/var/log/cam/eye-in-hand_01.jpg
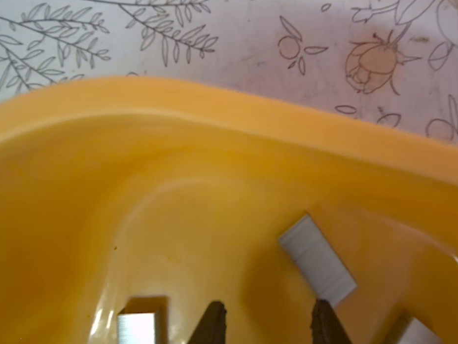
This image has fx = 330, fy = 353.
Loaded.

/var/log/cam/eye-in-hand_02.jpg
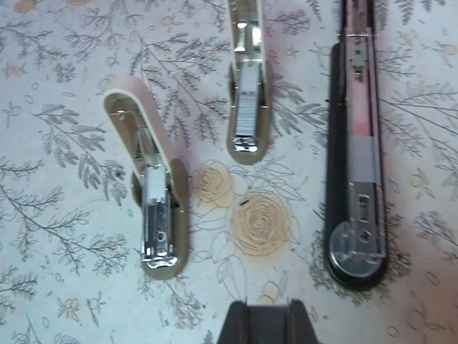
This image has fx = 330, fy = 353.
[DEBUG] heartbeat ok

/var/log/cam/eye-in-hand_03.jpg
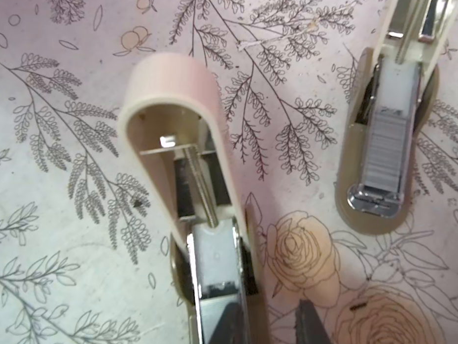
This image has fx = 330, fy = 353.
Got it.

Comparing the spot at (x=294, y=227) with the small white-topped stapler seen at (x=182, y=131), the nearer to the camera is the small white-topped stapler seen at (x=182, y=131).
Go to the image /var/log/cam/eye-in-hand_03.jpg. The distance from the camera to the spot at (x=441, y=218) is 123 millimeters.
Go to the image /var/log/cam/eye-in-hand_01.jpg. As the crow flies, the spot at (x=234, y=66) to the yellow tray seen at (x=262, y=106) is 70 millimeters.
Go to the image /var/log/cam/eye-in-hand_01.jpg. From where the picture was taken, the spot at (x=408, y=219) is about 104 millimeters away.
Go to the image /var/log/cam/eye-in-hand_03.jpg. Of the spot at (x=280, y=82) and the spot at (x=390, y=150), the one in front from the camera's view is the spot at (x=390, y=150).
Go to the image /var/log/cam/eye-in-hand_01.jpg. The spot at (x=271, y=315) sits 115 millimeters from the camera.
